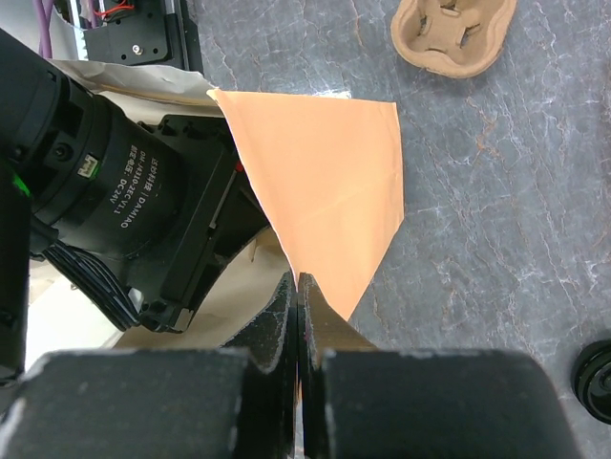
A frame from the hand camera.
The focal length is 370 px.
1. Please report the distance between the lens and the surface at [150, 275]. (in m)
0.153 meters
2. Which one is less deep in the scene, the surface at [607, 159] or the surface at [31, 184]?
The surface at [31, 184]
3. For the log: distance between the surface at [428, 300] and the surface at [95, 34], in m?
0.500 meters
4. Compute the depth of the surface at [139, 218] in camera coordinates. (in m)
0.145 meters
5. The surface at [428, 300] and the surface at [514, 419]: which is further from the camera?
The surface at [428, 300]
6. How far is the surface at [607, 159] away from the surface at [139, 218], in m?
0.460 meters
7. From this vantage point, how far off is the surface at [95, 34], in m?
0.439 meters
8. Work out how far the surface at [31, 184] is from the surface at [150, 275]. (in m)
0.054 meters
